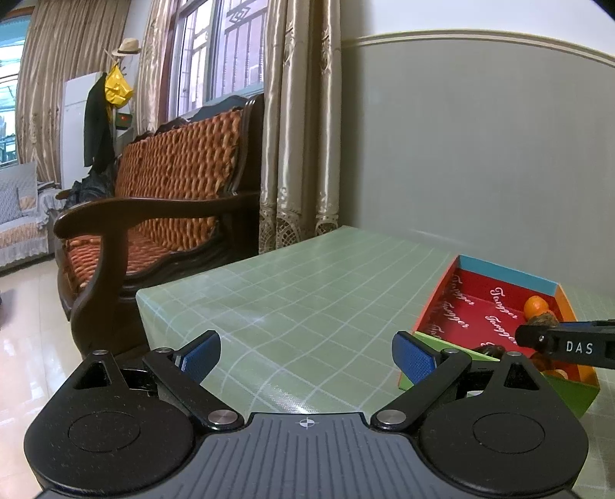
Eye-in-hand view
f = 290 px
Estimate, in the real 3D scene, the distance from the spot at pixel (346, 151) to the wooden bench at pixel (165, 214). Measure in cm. 49.2 centimetres
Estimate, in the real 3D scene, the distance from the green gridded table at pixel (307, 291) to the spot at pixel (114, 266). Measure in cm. 46.1 centimetres
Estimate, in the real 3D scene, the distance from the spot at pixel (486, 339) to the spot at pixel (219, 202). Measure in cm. 65.3 centimetres
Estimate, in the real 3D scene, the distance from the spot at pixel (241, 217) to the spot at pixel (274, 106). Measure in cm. 31.9 centimetres
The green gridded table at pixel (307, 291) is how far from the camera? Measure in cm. 37.1 centimetres
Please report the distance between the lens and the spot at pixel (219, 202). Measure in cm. 70.0 centimetres
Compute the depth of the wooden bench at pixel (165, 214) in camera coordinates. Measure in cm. 59.1 centimetres
